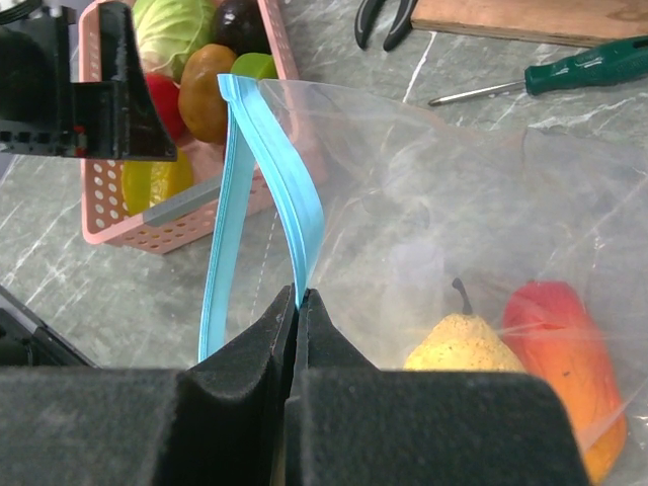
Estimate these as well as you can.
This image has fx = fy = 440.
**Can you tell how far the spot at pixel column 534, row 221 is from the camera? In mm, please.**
Around 312mm.

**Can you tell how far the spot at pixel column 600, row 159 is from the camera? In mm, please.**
Around 307mm.

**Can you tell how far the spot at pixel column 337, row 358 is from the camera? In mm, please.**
Around 85mm.

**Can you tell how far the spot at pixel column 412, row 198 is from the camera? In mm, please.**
Around 350mm.

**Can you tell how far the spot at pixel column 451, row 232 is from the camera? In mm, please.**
Around 332mm.

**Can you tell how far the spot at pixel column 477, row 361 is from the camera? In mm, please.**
Around 215mm.

